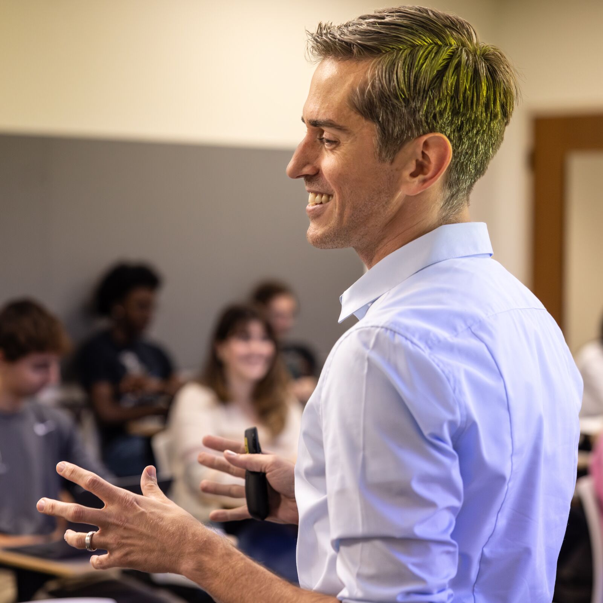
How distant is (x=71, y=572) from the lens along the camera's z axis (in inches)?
85.4

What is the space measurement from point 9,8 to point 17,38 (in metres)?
0.14

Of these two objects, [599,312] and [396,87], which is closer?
[396,87]

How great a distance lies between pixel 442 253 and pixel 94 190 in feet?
11.0

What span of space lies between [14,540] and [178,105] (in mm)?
2555

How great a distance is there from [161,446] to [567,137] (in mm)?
3513

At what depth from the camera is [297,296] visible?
4.75m

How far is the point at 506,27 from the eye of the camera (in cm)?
543

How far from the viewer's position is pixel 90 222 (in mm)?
3988

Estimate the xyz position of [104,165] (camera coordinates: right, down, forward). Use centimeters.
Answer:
(-103, -71, 404)

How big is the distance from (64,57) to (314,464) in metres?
3.49

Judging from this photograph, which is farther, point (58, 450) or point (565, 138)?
point (565, 138)

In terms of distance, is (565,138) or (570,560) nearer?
(570,560)

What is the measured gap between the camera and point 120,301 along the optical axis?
4.09 metres

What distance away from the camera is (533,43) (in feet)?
17.4

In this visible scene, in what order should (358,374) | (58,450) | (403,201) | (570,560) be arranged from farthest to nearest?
(570,560)
(58,450)
(403,201)
(358,374)

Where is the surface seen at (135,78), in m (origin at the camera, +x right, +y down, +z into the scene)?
(-0.89, -1.19, 4.11)

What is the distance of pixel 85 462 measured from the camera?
307 centimetres

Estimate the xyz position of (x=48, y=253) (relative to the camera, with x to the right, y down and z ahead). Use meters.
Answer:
(-1.27, -0.24, 3.86)

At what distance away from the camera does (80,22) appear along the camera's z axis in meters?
3.89

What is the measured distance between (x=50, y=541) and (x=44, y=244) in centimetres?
176

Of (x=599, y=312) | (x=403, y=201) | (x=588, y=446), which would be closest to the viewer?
(x=403, y=201)

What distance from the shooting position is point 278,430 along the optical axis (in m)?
3.32
